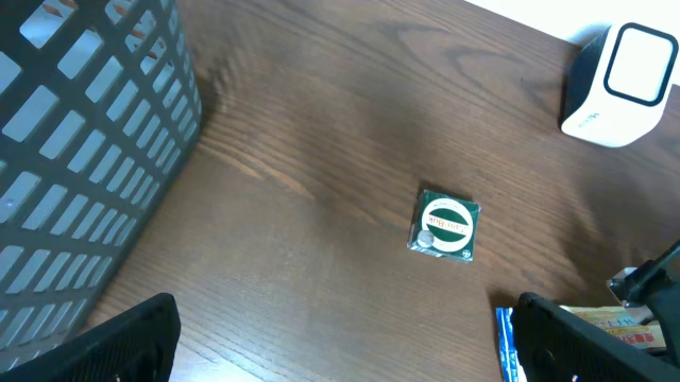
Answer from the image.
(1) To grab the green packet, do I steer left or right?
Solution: Right.
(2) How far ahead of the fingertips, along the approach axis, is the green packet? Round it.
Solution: 24cm.
